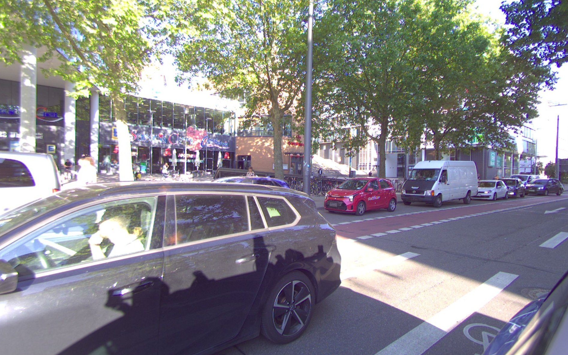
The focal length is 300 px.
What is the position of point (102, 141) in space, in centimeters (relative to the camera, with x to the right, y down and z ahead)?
(-2173, -419, 3517)

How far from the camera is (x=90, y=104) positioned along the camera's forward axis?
33.5 m

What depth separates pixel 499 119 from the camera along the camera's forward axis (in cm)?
3060

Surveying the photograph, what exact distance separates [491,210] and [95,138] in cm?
3748

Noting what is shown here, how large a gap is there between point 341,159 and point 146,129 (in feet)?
171

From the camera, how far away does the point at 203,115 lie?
141ft

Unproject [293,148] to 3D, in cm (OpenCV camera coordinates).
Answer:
(145, -429, 4563)

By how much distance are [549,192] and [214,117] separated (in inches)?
1715

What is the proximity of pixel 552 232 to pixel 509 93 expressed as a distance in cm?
2510

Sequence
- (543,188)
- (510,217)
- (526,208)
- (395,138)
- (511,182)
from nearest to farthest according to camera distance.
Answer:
(510,217), (526,208), (511,182), (543,188), (395,138)

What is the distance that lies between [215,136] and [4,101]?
80.7 feet

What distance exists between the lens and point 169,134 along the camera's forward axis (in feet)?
131

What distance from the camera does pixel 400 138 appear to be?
1416 inches

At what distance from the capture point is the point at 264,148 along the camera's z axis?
148 feet

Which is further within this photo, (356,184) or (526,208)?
(526,208)

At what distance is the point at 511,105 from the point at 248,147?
1258 inches

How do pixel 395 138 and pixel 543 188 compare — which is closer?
pixel 543 188

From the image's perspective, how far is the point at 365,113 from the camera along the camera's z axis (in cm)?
2777

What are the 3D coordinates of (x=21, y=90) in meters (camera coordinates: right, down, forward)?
(-17.38, -5.57, 19.32)

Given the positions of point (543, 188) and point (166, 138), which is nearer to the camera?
point (543, 188)

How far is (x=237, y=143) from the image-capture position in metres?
46.3

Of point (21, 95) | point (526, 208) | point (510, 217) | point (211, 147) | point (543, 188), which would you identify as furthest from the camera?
point (211, 147)

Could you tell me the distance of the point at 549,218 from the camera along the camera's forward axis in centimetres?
1111
